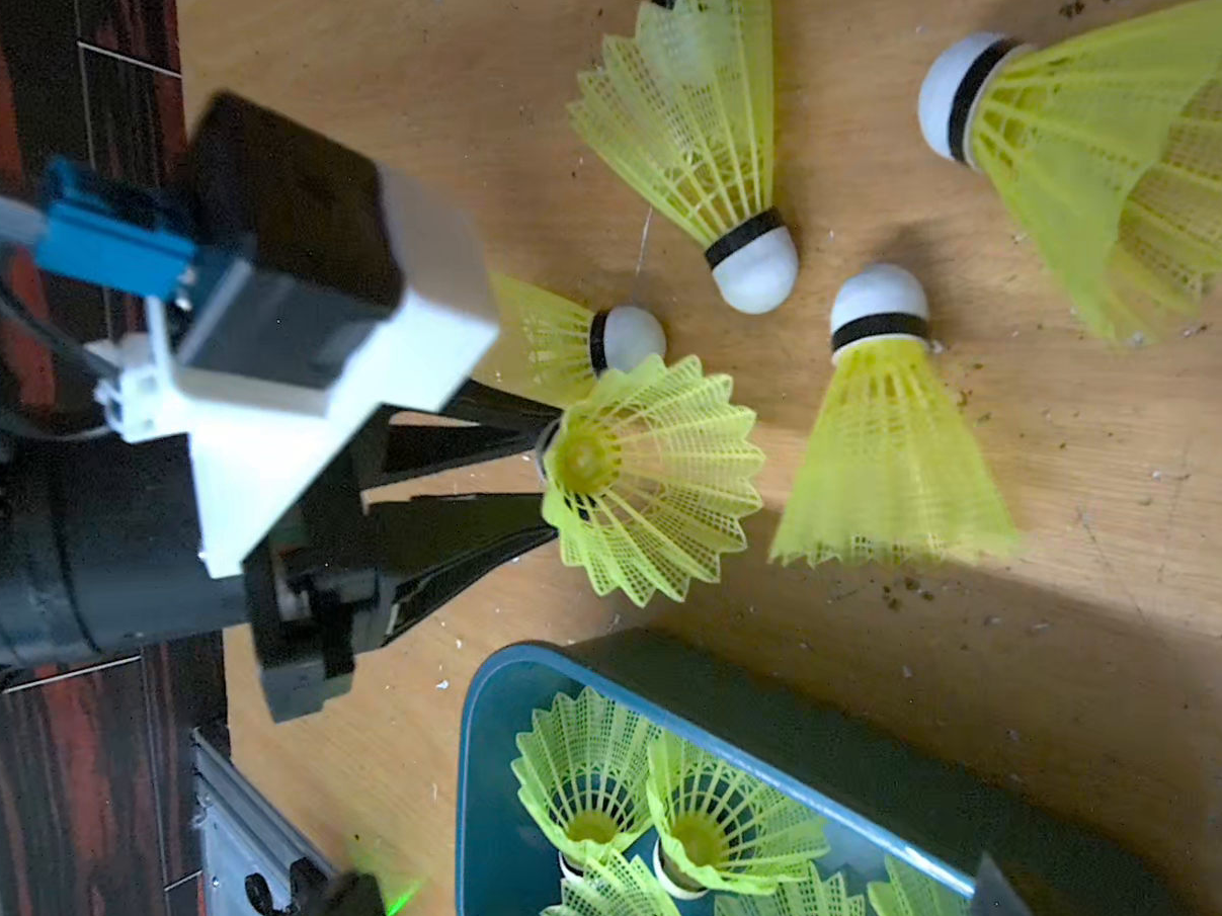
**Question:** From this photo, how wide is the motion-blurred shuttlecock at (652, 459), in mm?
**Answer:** 62 mm

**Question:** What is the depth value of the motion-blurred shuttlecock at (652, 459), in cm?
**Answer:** 20.6 cm

